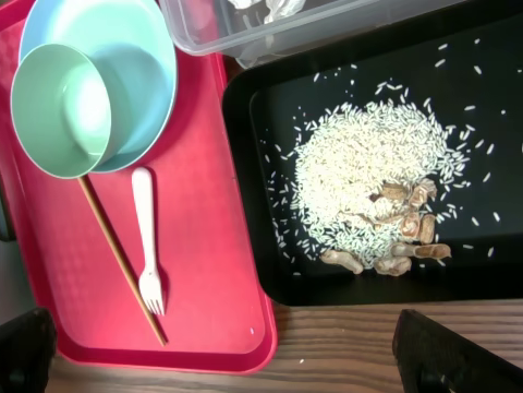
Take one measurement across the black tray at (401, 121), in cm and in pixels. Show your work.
Real size ≈ 18.9 cm
Opposite edges: (398, 23), (408, 301)
Size in pixels = √((408 − 398)² + (301 − 23)²) = 278 px
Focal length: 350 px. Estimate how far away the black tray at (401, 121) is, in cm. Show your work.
Distance = focal length × real size / size in pixels = 350 × 18.9 / 278 = 23.8 cm
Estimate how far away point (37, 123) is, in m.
0.352
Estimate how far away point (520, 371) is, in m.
0.062
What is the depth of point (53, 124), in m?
0.363
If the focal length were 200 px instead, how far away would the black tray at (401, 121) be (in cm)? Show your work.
Distance = focal length × real size / size in pixels = 200 × 18.9 / 278 = 13.6 cm
